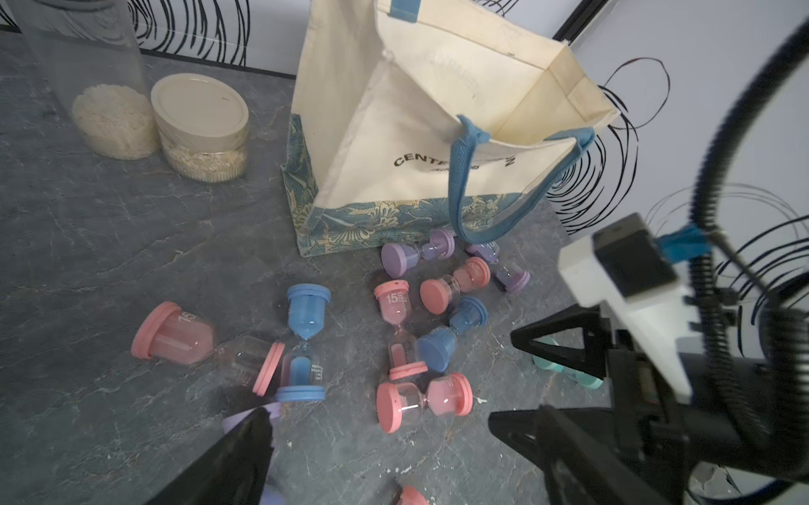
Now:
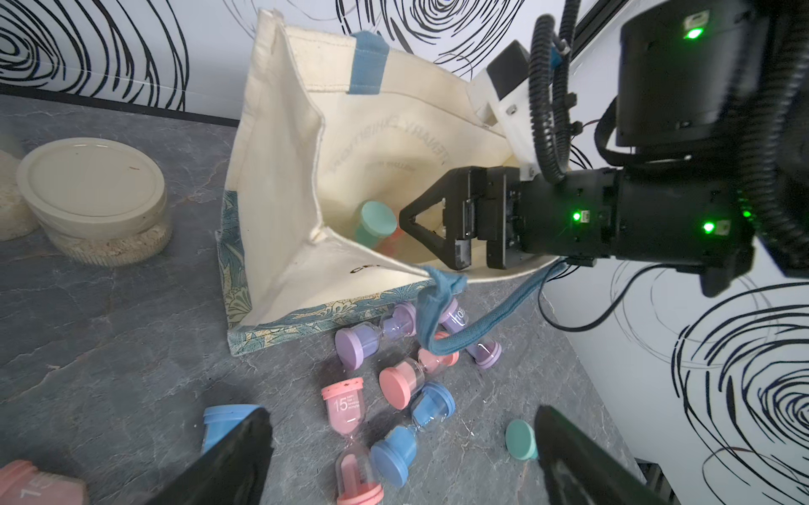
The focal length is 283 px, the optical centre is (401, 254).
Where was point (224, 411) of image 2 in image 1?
[303, 288]
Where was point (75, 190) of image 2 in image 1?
[189, 112]
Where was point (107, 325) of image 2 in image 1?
[210, 226]
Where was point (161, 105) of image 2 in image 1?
[227, 60]
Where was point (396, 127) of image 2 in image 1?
[435, 59]
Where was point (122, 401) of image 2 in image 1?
[227, 281]
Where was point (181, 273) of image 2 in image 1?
[258, 194]
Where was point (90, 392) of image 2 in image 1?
[205, 272]
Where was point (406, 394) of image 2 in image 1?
[445, 300]
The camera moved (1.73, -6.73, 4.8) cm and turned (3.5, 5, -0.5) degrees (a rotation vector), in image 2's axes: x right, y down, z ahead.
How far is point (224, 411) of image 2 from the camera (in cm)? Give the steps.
Match in image 1: (303, 288)
Lens distortion: small, but non-square pixels can throw off triangulation
Depth: about 21.8 cm
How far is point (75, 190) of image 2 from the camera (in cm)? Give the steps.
Match in image 1: (189, 112)
Lens distortion: small
Without the rotation = (189, 112) rotated by (-3.5, -5, 0.5) degrees = (156, 122)
Parallax in x = 156 - 75 = 81 px
Pixels from centre = 156 - 401 = -245 px
Depth = (focal length * move right - pixels from centre * move ahead) / parallax = (283 * 1.73 - (-245) * 4.8) / 81 = (489.59 - (-1176)) / 81 = 1665.59 / 81 = 20.6 cm
